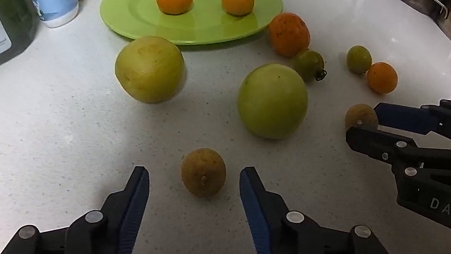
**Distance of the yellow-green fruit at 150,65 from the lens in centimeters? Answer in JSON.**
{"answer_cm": 14.9}

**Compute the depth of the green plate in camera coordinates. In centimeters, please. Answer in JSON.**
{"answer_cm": 25.4}

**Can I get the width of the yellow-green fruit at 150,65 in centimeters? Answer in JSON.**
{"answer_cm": 4.8}

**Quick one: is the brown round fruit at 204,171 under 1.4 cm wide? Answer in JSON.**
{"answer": false}

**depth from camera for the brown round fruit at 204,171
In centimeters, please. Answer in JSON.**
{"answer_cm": 12.4}

